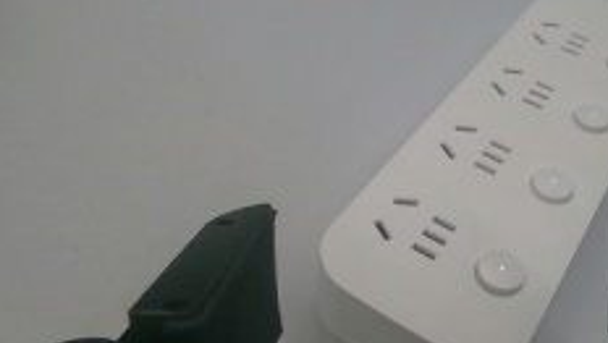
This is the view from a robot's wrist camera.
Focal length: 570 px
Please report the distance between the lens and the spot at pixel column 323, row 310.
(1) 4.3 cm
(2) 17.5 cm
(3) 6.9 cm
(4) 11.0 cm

2

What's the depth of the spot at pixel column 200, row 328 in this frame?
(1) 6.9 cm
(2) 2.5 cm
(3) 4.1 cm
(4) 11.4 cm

1

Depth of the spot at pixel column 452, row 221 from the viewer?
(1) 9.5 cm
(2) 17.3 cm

2

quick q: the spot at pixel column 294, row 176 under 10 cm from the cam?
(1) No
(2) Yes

1

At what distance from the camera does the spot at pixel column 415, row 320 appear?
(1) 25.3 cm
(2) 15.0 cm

2

